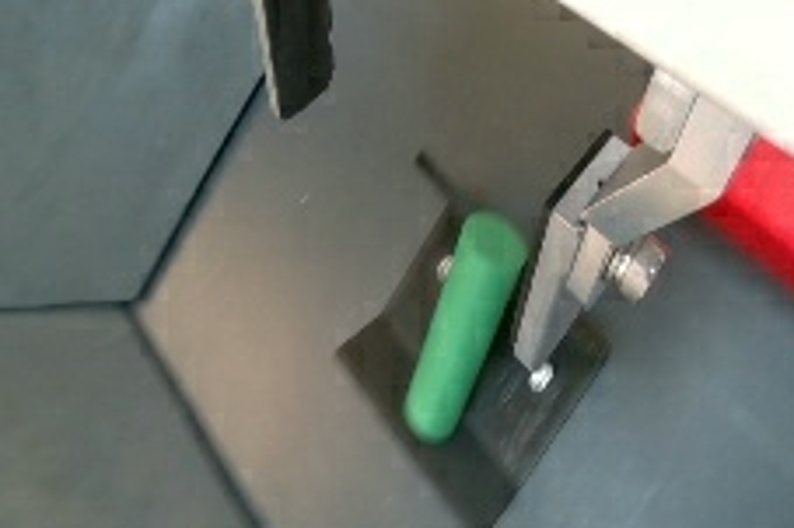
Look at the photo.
Quick check: the green cylinder wider than 1 centimetre? True or false?
True.
